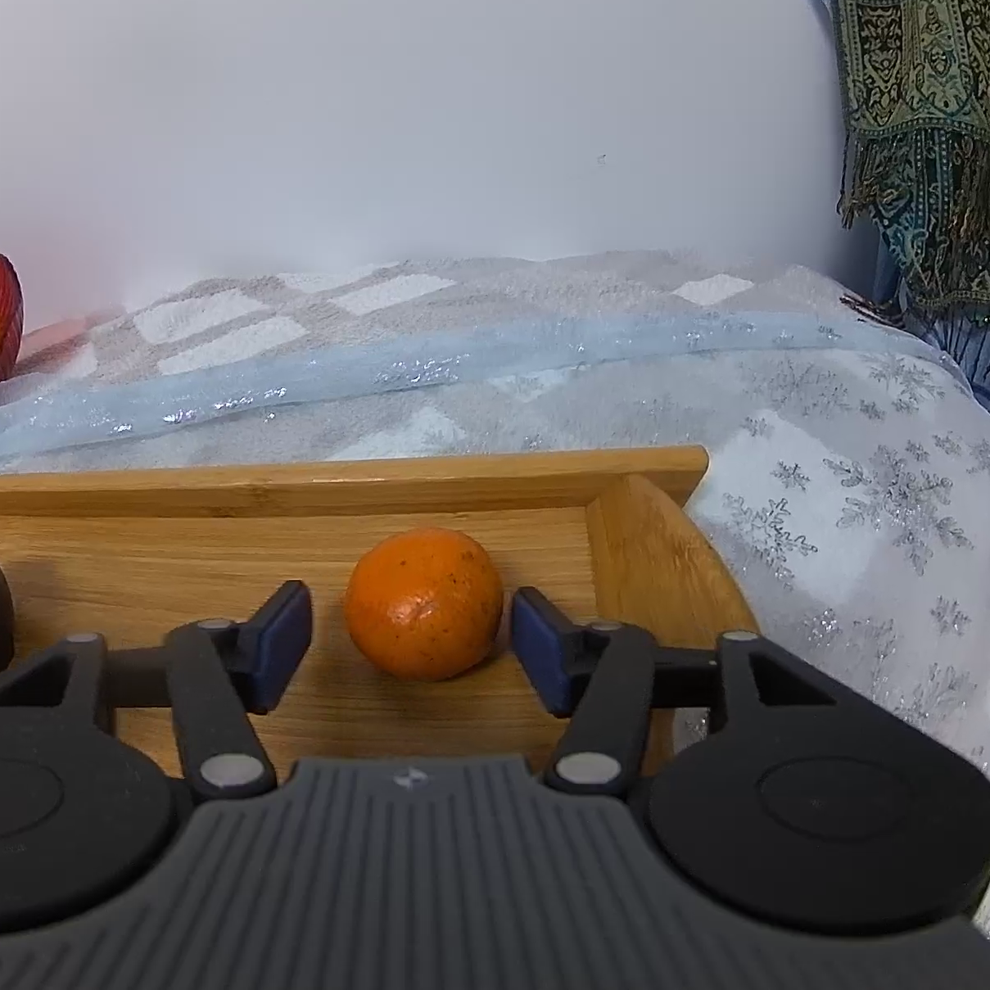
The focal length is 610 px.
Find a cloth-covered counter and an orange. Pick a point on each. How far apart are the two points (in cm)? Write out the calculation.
Cloth-covered counter: at (870, 516), depth ~ 19.4 cm
Orange: at (422, 603), depth ~ 14.8 cm
Offset in the image plane ~ 18.2 cm
Depth offset = 19.4 - 14.8 = 4.6 cm
Straight-line distance = sqrt(offset in the image plane**2 + depth offset**2) = sqrt(18.2**2 + 4.6**2) = 18.8 cm
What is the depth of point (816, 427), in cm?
24.1
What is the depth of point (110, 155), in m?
0.47
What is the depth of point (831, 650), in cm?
15.3
